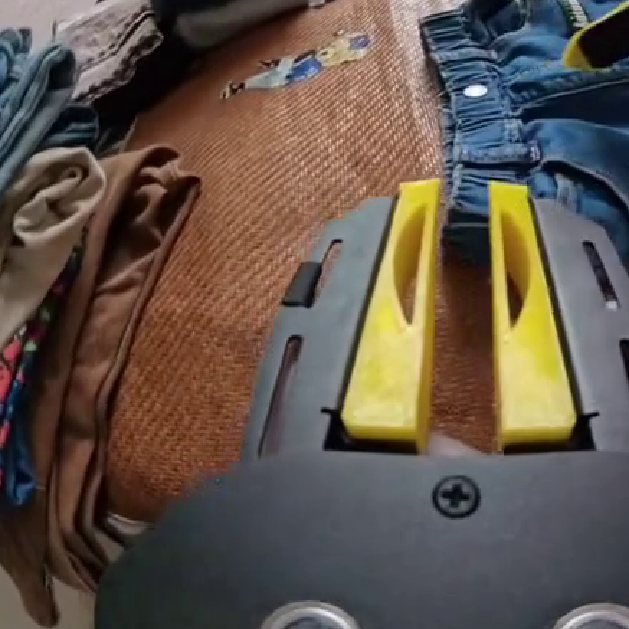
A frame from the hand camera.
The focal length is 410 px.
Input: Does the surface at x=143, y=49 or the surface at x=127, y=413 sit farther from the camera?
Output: the surface at x=143, y=49
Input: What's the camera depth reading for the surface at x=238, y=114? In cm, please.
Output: 48 cm
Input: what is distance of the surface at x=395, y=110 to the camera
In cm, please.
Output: 37 cm
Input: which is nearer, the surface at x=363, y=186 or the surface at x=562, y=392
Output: the surface at x=562, y=392
